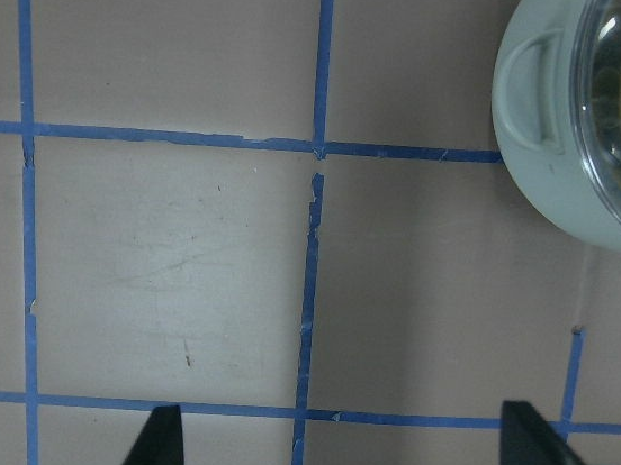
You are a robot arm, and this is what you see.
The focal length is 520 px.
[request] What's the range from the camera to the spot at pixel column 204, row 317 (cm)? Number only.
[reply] 44.9
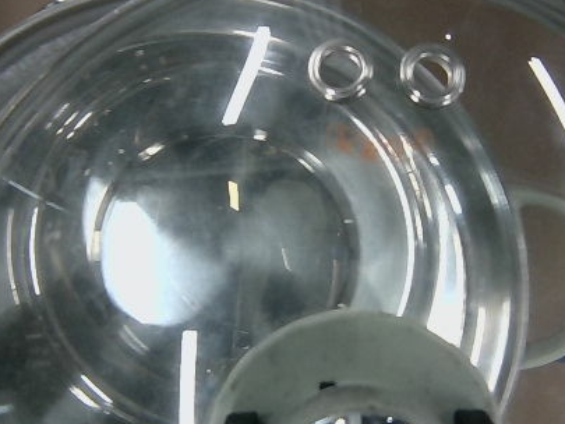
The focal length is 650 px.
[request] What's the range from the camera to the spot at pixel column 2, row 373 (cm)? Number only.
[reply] 21.2
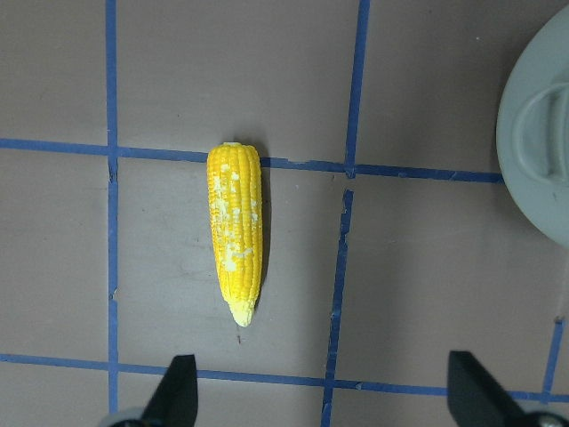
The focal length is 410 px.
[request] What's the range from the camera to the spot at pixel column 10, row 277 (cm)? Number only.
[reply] 43.8
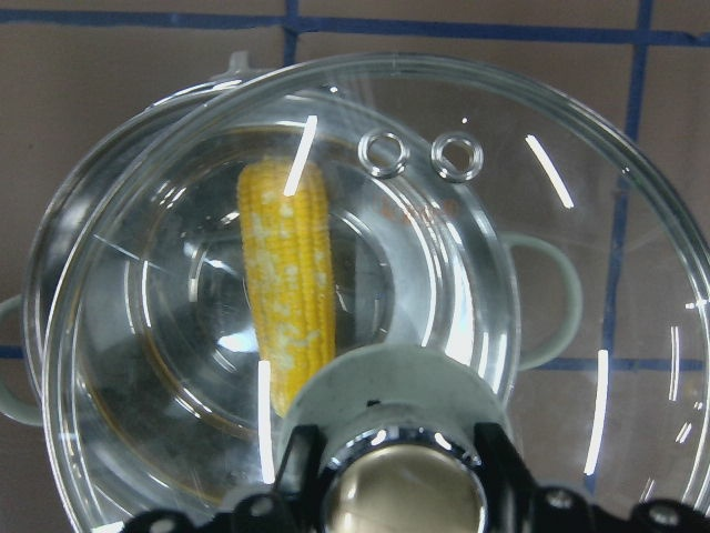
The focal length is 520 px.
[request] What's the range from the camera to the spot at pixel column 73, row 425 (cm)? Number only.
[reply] 18.7
